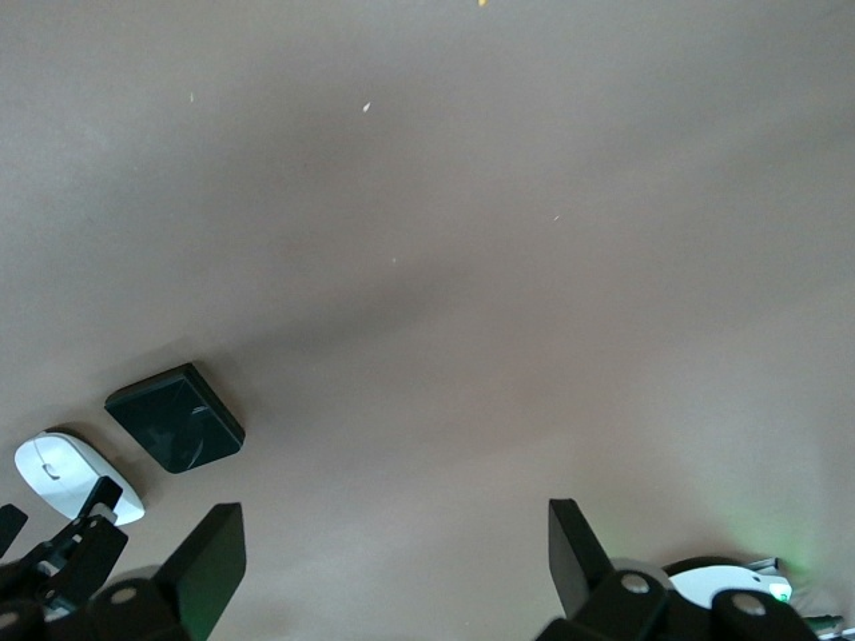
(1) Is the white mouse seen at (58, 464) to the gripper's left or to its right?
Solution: left
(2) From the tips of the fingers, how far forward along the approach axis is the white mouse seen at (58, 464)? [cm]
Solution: approx. 24.2 centimetres
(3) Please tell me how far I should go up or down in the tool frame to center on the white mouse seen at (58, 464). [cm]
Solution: down: 8.2 centimetres
